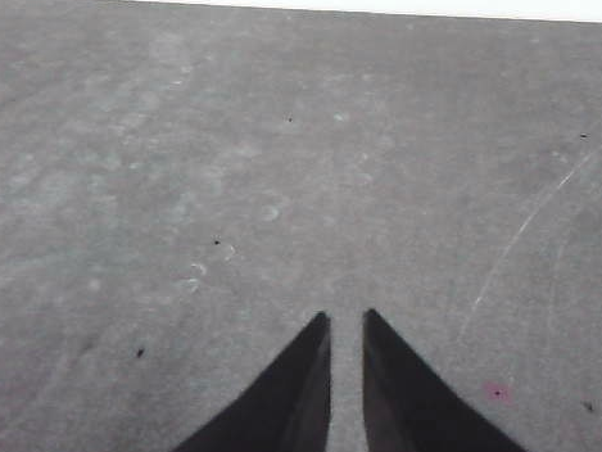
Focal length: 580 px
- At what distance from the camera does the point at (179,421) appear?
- The depth is 9.6 in.
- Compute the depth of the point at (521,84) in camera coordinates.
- It's roughly 20.1 in from the lens.
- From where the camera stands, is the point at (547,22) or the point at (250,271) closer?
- The point at (250,271) is in front.
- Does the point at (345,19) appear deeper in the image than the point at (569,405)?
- yes
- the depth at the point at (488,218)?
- 13.8 in.
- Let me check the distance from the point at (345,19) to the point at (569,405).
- I'd say 20.8 in.
